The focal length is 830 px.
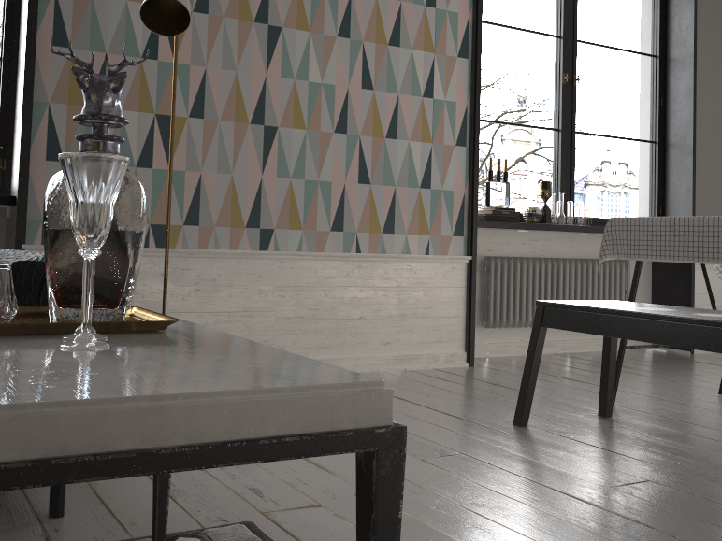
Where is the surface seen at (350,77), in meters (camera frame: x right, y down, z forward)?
(-0.05, -0.98, 4.12)

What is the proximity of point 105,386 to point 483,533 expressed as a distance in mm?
1377

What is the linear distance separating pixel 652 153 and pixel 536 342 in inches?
122

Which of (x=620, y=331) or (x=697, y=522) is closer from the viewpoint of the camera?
(x=697, y=522)

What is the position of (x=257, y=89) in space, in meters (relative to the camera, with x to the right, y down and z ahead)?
(-0.49, -0.86, 3.87)

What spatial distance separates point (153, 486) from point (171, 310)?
2.35 m

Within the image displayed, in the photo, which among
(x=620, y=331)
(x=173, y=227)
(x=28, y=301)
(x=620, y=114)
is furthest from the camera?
(x=620, y=114)

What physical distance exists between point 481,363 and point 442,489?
2486 mm

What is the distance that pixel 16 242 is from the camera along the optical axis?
11.0 feet

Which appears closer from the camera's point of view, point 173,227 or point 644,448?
point 644,448

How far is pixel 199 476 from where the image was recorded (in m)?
2.28

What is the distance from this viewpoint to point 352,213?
4162 mm

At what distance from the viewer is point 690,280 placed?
5409mm

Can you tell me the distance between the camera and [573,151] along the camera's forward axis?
203 inches

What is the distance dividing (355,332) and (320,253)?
452 millimetres

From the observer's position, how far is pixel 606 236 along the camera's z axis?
11.3 feet

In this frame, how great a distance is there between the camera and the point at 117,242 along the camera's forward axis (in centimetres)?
117

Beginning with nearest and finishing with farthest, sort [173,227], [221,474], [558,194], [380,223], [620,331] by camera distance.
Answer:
[221,474] < [620,331] < [173,227] < [380,223] < [558,194]

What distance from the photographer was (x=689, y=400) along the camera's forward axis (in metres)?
3.72

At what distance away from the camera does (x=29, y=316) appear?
4.21ft

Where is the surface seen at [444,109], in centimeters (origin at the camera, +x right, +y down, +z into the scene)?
(45, -87, 442)

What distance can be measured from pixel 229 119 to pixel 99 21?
28.1 inches

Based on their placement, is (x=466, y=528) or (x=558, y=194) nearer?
(x=466, y=528)
